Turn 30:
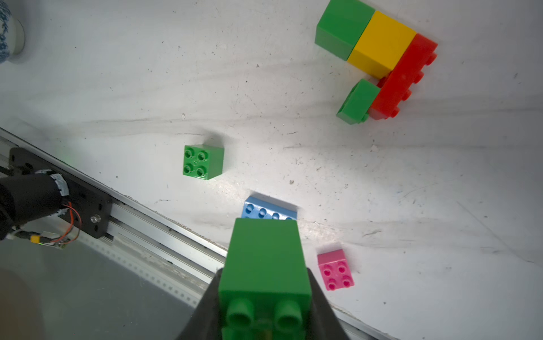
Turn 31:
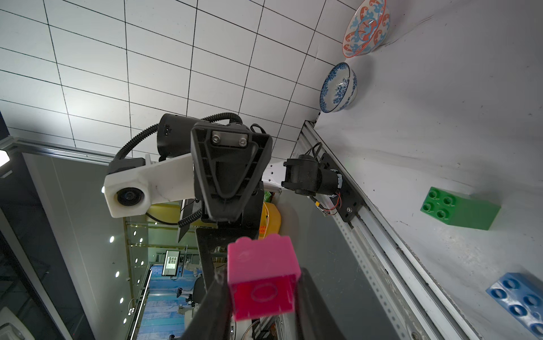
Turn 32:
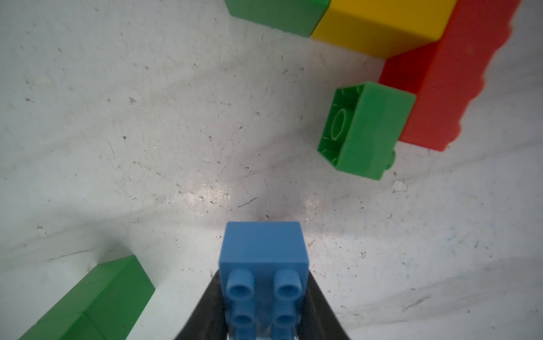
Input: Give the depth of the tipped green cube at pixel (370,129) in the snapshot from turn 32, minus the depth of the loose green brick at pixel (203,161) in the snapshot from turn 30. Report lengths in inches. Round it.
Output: -5 inches.
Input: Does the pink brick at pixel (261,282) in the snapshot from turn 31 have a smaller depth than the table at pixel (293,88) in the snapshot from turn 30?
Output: Yes.
